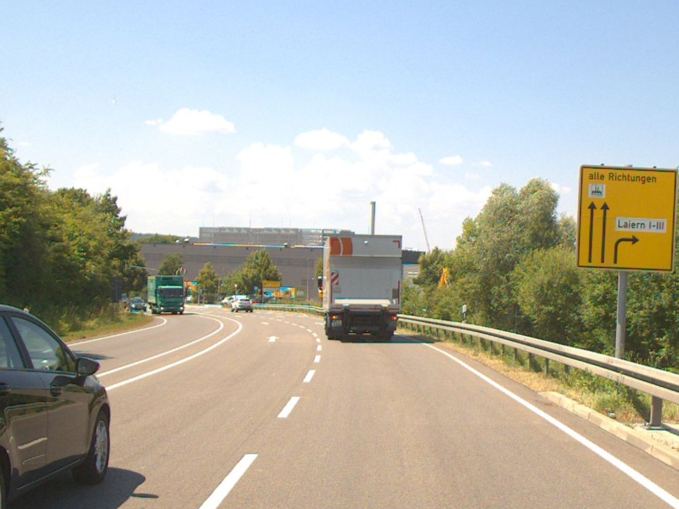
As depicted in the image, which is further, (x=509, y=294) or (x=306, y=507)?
(x=509, y=294)

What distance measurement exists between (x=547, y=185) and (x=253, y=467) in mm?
63360

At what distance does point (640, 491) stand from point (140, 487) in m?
4.04

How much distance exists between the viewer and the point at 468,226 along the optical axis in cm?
7192

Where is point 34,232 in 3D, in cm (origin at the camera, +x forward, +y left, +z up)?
(4837, 1360, 88)

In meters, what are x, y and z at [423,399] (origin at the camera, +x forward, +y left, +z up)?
(16.12, -1.30, -2.14)

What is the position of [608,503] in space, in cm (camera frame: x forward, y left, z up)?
(767, -202, -179)

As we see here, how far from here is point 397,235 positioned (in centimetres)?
3615

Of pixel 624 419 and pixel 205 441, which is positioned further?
pixel 624 419

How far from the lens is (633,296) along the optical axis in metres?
37.3

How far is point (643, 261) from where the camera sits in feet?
68.2

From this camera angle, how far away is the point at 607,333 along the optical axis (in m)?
46.1

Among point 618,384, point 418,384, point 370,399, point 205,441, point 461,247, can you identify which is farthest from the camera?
point 461,247

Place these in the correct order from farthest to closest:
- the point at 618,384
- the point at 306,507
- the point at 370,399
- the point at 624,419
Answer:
the point at 370,399
the point at 618,384
the point at 624,419
the point at 306,507

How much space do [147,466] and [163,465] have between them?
0.50 ft

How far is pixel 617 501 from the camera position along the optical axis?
25.7ft

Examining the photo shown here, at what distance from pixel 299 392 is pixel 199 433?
5.28 meters

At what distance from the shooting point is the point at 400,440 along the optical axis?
447 inches

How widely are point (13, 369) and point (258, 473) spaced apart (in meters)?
2.71

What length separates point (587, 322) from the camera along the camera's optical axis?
46.8 metres

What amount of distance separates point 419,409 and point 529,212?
55676mm

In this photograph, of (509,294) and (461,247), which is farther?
(461,247)

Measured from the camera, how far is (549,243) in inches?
2681
